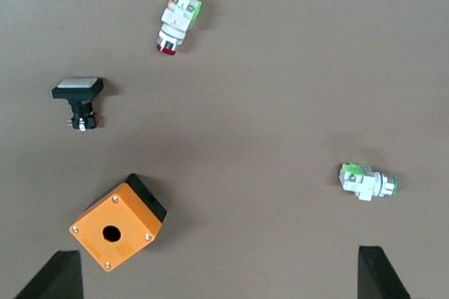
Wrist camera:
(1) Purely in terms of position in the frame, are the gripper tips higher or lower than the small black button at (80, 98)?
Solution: lower
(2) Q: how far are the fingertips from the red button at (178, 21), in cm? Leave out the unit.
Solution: 37.6
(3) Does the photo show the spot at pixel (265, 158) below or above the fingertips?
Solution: above
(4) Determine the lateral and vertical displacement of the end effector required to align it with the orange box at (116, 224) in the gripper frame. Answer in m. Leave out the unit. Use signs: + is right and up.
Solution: (-0.147, -0.134)
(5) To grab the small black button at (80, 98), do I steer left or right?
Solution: left
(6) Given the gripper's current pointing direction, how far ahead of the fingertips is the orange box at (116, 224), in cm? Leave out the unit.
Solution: 36.1
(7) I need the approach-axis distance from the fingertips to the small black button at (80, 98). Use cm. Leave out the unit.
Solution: 37.4
